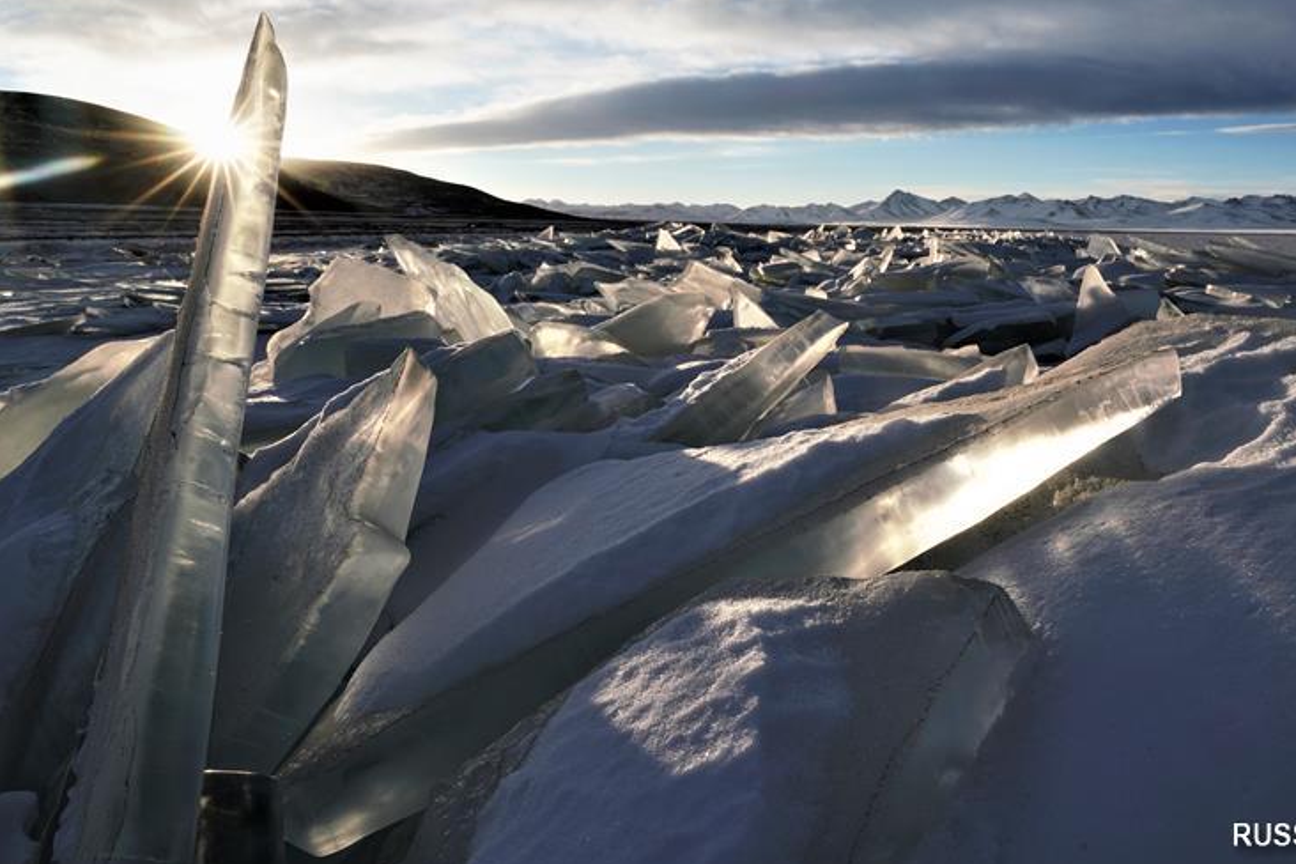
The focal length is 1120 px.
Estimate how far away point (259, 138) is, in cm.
131.7
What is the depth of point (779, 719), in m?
1.146
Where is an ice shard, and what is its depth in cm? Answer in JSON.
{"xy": [670, 563], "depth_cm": 148.2}
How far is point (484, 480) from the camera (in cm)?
206.8
